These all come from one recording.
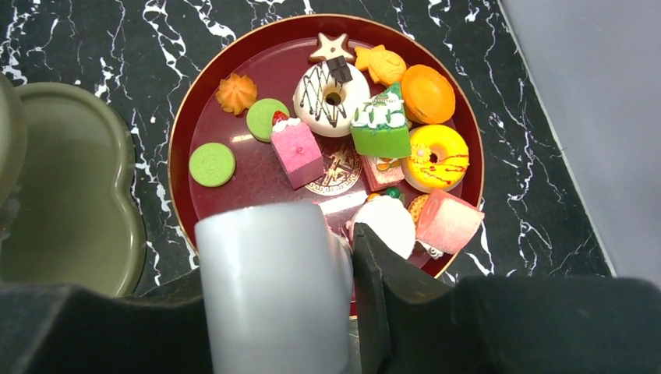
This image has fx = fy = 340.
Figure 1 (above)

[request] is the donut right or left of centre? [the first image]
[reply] right
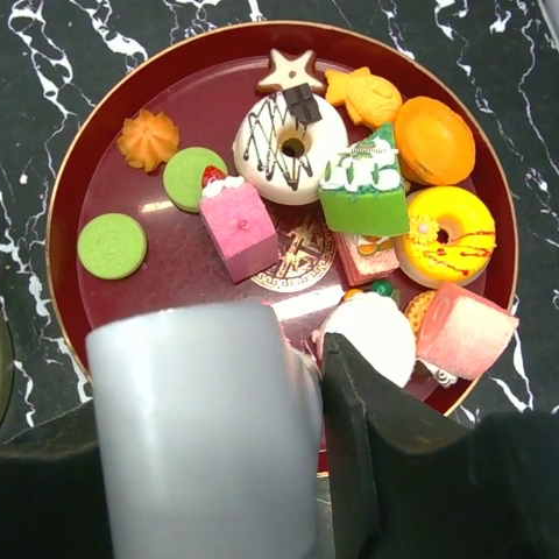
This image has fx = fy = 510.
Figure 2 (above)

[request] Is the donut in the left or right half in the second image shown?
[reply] right
